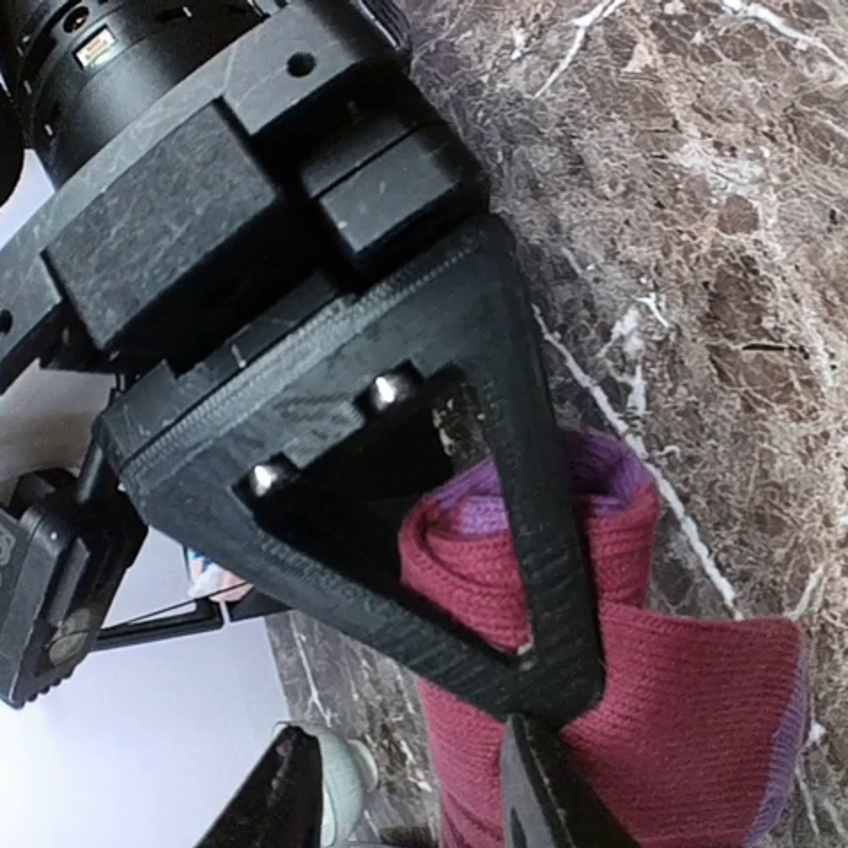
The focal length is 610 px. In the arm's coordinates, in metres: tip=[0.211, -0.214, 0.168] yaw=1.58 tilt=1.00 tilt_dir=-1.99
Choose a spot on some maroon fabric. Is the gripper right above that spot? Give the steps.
Maroon fabric: at (689, 742)
Going straight down, the gripper lands at: (464, 728)
Error right in the picture ≈ 0.029 m
Error up in the picture ≈ -0.004 m
Picture right, in the arm's axes = (cos(yaw), sin(yaw)) = (cos(1.58), sin(1.58)) = (-0.009, 1.000)
Picture up, in the arm's axes = (-sin(yaw), cos(yaw)) = (-1.000, -0.009)
Move = error right × picture right + error up × picture up = 0.029 × (-0.009, 1.000) + (-0.004) × (-1.000, -0.009) = (0.004, 0.029) m
New position = tip + move = (0.211, -0.214) + (0.004, 0.029) = (0.215, -0.185) m
Distance to move = √(0.004² + 0.029²) = 0.029 m
Lined up (within 0.02 m)? 0.029 ≥ 0.02, so no
